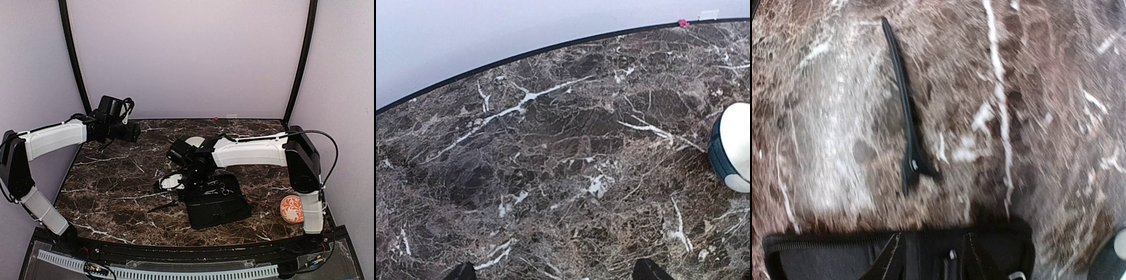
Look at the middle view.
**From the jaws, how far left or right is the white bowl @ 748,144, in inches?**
right 10.6 inches

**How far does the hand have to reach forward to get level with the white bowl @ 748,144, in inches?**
6.8 inches

